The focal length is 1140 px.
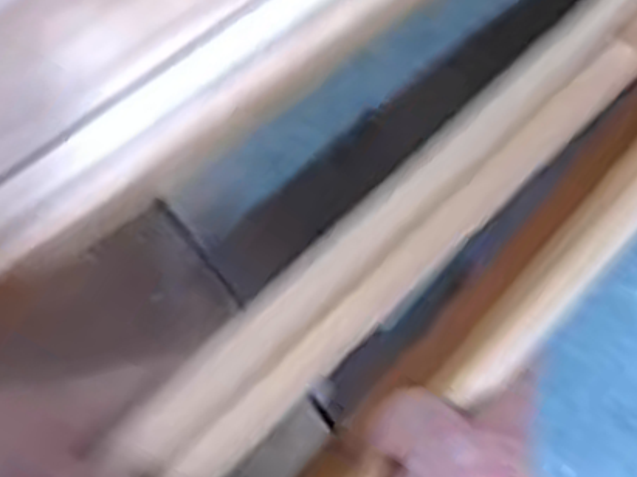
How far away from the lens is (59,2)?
23.53 inches

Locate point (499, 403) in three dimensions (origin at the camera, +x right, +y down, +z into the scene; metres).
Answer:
(0.086, 0.077, 0.537)

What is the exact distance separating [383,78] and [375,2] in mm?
61

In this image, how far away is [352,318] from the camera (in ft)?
1.782

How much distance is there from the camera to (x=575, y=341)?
633 millimetres

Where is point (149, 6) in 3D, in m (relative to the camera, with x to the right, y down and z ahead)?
(-0.088, -0.121, 0.595)

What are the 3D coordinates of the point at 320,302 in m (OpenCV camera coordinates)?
(0.001, 0.029, 0.517)

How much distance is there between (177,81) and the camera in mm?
590

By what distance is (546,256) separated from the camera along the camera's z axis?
556 mm

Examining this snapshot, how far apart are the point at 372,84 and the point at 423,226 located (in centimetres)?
14.0

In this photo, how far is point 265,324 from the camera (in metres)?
0.510

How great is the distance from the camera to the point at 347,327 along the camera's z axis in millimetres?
544

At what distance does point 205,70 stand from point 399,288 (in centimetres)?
15.2

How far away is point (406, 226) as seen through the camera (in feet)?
1.745

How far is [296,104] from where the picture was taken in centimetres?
64.6
